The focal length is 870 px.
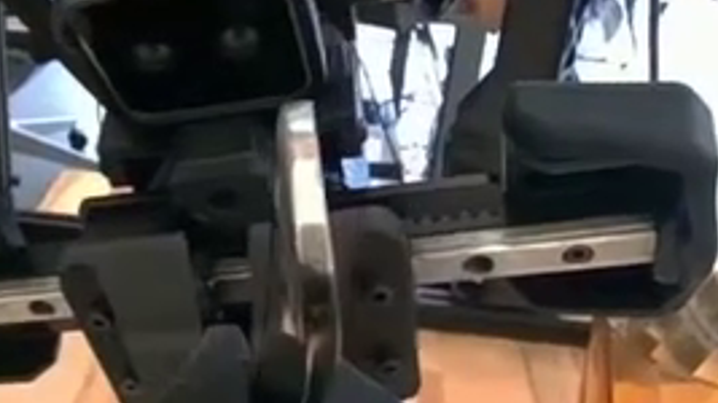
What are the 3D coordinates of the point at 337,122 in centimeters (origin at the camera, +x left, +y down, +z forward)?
(0.5, -1.7, 19.3)

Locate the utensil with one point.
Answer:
(297,272)

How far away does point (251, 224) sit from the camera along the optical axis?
18.6cm

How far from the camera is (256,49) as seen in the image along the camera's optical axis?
172 mm

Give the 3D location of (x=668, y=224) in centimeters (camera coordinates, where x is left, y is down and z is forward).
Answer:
(-6.0, 0.5, 18.9)

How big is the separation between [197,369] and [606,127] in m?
0.110

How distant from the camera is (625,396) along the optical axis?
35.5 cm

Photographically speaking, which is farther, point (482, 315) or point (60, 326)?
point (482, 315)

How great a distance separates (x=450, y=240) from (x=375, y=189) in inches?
0.75

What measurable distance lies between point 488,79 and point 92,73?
0.399 m

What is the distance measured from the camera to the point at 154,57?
171mm

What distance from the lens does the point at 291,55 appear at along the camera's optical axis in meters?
0.175

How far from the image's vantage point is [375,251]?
0.556 feet

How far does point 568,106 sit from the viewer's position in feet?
0.593

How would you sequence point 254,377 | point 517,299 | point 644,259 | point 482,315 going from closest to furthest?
point 254,377
point 644,259
point 517,299
point 482,315

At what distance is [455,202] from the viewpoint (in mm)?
192

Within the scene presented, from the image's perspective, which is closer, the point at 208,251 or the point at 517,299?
the point at 208,251

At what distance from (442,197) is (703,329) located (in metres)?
0.212
